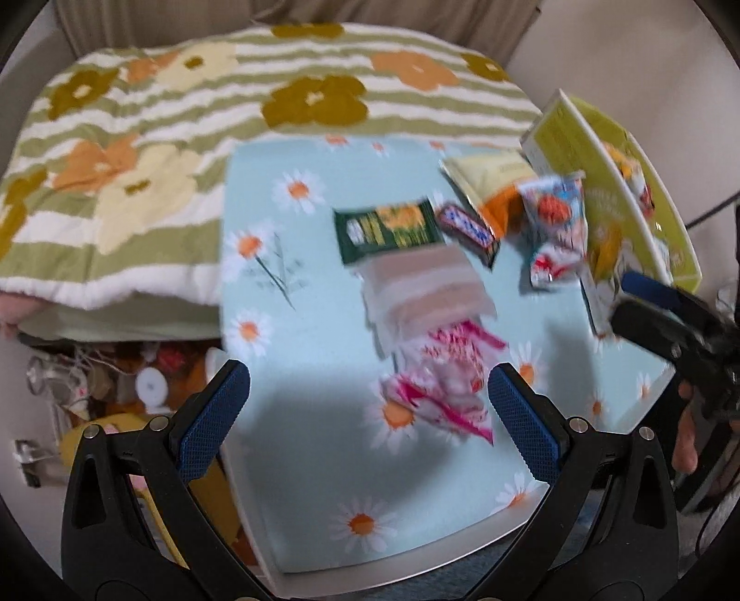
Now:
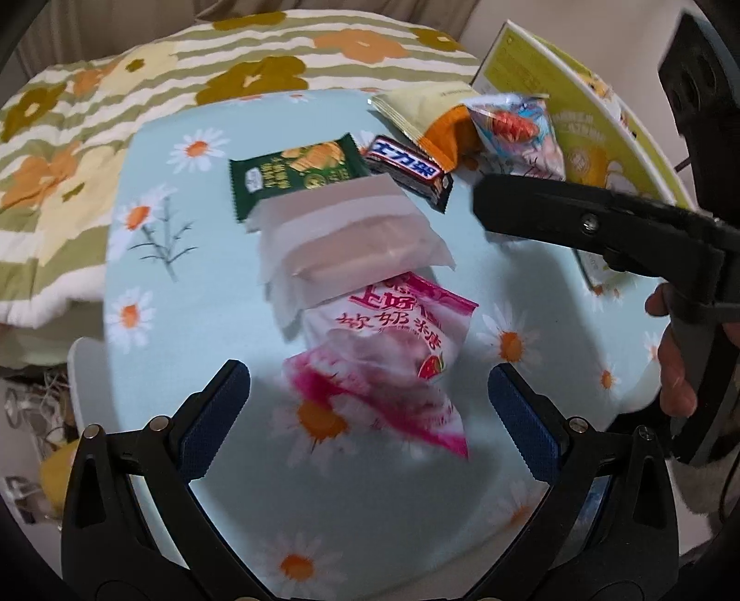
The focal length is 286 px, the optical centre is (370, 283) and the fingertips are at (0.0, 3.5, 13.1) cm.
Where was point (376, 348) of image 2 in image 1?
[447, 371]
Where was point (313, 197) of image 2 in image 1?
[408, 261]
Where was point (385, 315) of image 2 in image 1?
[451, 348]
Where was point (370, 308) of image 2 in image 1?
[441, 343]
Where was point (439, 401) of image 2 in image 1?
[481, 406]
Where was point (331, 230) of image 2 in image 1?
[425, 292]
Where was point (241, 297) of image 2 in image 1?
[347, 327]
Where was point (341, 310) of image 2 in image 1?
[423, 343]
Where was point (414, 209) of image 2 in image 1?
[475, 276]
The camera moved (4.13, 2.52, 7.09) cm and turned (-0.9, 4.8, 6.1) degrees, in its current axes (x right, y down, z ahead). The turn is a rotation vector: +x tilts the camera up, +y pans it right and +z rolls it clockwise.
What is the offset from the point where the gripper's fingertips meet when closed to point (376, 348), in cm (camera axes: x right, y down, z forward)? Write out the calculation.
Same point in image 1: (447, 371)
Lens distortion: too large to triangulate
Depth by eye ≈ 11.8 cm
Right of the camera = (x - centre x) · depth / focal length = (376 - 370) · 11.8 / 286 = 0.2 cm
Down from the camera = (y - centre y) · depth / focal length = (348 - 283) · 11.8 / 286 = 2.7 cm
From the fingertips = (right, down, depth) - fingertips = (0.2, 2.7, 11.8) - (0.0, 3.5, 13.1) = (0.2, -0.8, -1.3) cm
Is that point where the fingertips would close? maybe
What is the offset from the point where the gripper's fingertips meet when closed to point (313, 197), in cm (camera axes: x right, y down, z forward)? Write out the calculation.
Same point in image 1: (408, 261)
Lens distortion: small
Corrected for the turn = (408, 261) rotated by (0.9, -4.8, -6.1) degrees = (381, 254)
Parallax in x = 381 - 313 = 68 px
Pixels from centre = 381 - 370 = 11 px
Depth = (focal length · move right - pixels from centre · move ahead) / parallax = (286 · 4.13 - 11 · 7.09) / 68 = (1181.18 - 77.99) / 68 = 1103.19 / 68 = 16.2 cm
Right of the camera ≈ -3.3 cm
Down from the camera ≈ -5.1 cm
From the fingertips = (right, down, depth) - fingertips = (-3.3, -5.1, 16.2) - (0.0, 3.5, 13.1) = (-3.3, -8.6, 3.1) cm
Is that point where the fingertips would close? no
